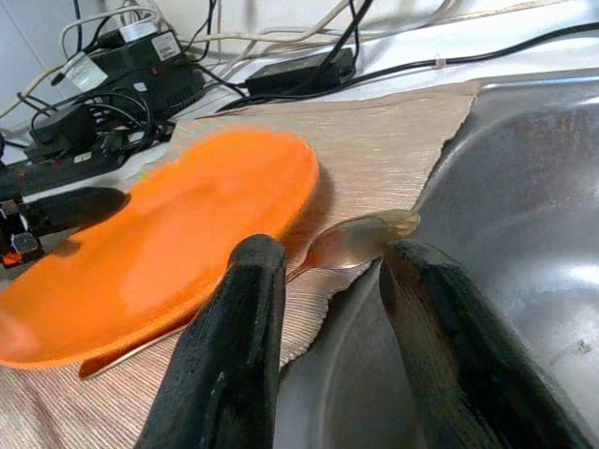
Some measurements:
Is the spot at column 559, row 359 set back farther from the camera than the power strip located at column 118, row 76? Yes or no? no
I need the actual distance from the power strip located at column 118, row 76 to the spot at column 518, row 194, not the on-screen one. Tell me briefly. 0.578 metres or so.
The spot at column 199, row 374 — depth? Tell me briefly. 0.060 metres, roughly.
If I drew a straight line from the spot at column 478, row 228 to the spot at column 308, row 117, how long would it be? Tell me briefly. The distance is about 0.203 metres.
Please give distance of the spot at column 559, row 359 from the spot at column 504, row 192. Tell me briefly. Estimated: 0.142 metres.
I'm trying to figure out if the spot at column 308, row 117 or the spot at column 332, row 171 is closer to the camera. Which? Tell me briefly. The spot at column 332, row 171 sits closer.
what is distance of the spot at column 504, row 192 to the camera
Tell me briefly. About 0.312 metres.
